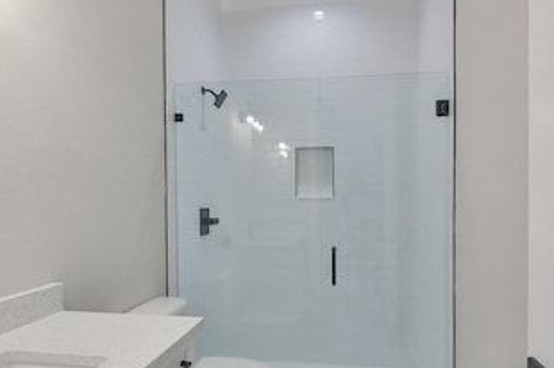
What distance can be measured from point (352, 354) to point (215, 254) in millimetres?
1049

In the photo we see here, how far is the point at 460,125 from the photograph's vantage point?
2439 millimetres

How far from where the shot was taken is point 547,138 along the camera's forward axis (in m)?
0.91

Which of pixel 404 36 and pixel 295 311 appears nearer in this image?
pixel 295 311

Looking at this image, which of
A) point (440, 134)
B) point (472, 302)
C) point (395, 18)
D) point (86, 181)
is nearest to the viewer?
point (86, 181)

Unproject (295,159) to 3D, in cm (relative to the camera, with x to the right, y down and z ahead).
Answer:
(10, -14, 315)

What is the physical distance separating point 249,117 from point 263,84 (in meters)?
0.22

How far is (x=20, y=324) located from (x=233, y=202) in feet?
6.18

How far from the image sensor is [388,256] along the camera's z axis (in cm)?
308

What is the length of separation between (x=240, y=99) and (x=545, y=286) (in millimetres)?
2485

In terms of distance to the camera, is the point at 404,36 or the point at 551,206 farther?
the point at 404,36

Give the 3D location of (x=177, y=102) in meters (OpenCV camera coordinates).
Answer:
(-0.60, -0.47, 2.89)

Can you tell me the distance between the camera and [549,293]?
0.90 meters

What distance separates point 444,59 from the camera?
2.79 meters

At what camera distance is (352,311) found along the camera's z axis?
3043 millimetres

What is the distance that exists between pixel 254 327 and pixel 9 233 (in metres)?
1.99

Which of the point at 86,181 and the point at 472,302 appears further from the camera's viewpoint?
the point at 472,302

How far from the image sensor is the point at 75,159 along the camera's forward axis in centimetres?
174

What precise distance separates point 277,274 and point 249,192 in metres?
0.55

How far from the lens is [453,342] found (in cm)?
251

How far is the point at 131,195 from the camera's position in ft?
7.34

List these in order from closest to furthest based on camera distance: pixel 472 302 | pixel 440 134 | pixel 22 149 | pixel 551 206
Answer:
pixel 551 206
pixel 22 149
pixel 472 302
pixel 440 134

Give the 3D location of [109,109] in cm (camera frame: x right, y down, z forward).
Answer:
(-72, -31, 204)
